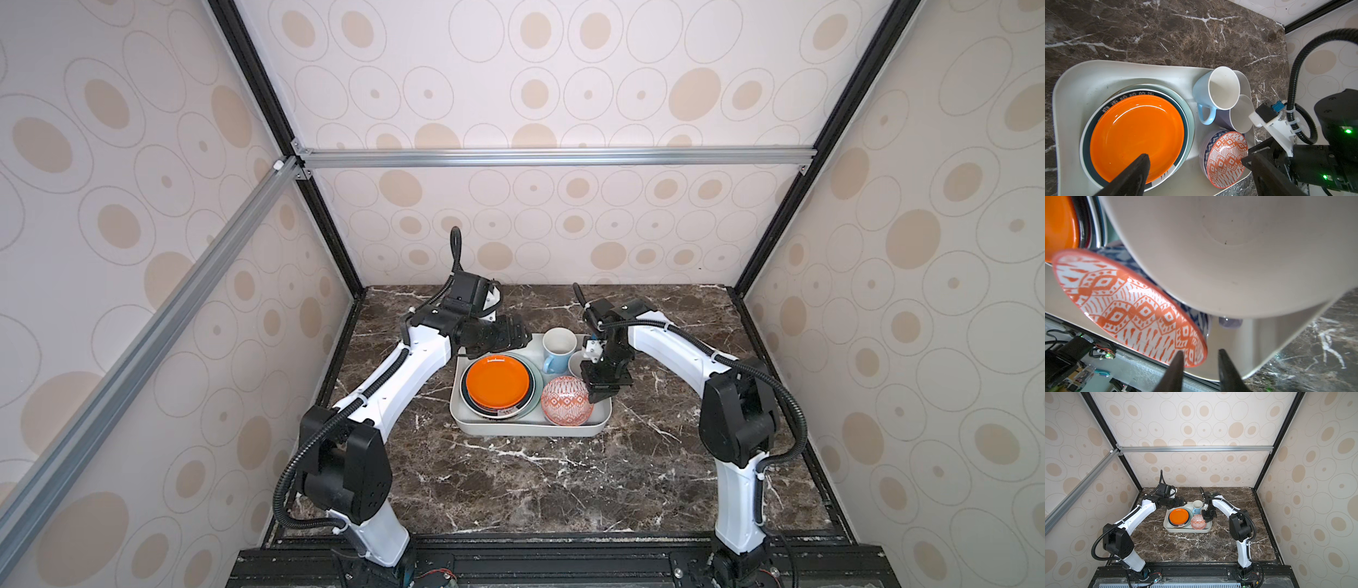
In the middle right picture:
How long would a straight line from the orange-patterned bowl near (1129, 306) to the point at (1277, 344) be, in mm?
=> 131 mm
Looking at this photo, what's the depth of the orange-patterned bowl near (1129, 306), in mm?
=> 113 mm
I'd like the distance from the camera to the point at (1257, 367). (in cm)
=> 8.4 cm
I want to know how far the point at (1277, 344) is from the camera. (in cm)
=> 6.7 cm
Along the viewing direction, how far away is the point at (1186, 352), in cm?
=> 10.8 cm
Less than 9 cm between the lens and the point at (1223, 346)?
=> no
